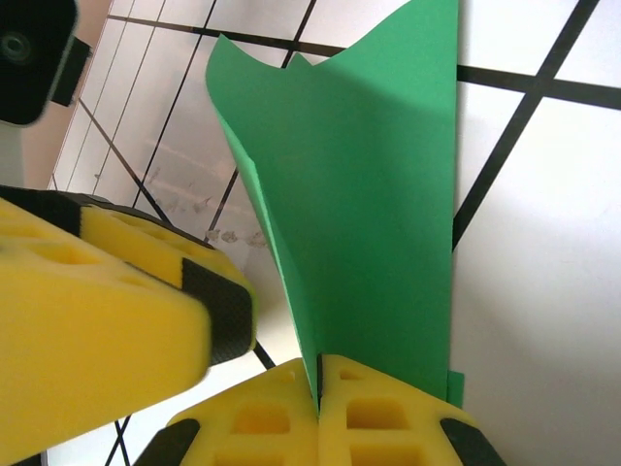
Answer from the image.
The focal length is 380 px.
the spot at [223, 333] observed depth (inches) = 4
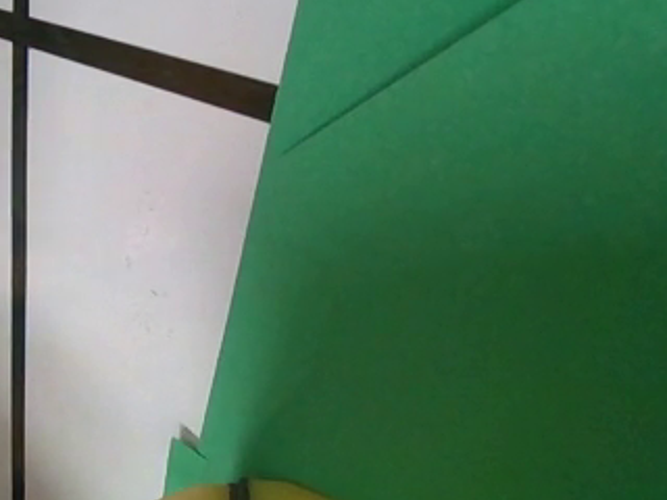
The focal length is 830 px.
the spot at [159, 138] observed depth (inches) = 4
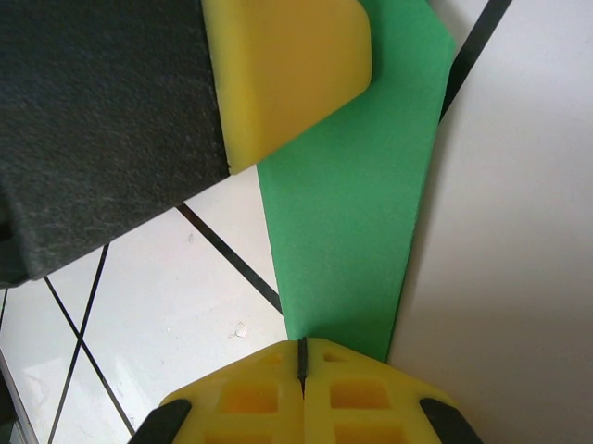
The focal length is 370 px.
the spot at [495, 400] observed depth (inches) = 3
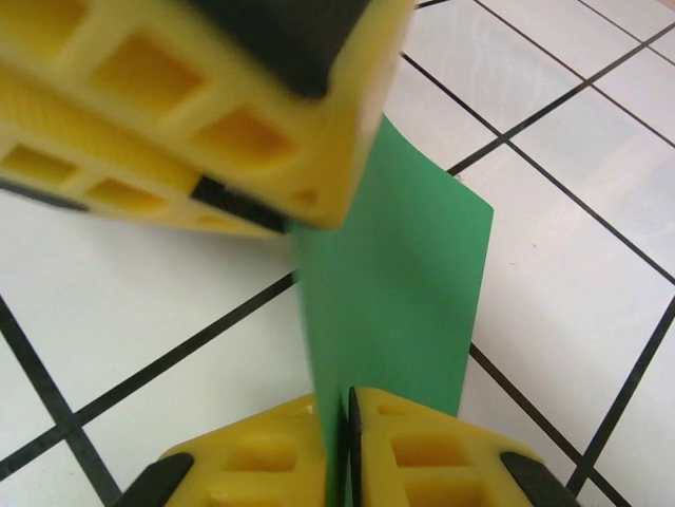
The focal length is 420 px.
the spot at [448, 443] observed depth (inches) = 3
